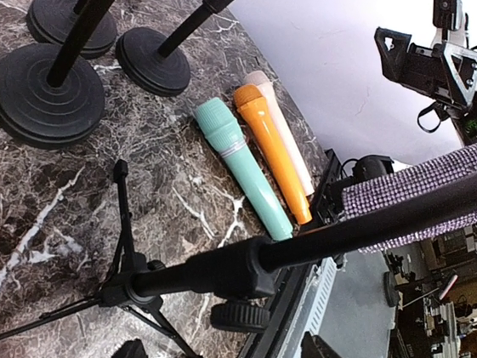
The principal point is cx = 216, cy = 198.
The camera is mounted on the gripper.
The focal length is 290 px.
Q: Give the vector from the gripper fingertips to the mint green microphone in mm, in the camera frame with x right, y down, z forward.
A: (2, -136, 245)
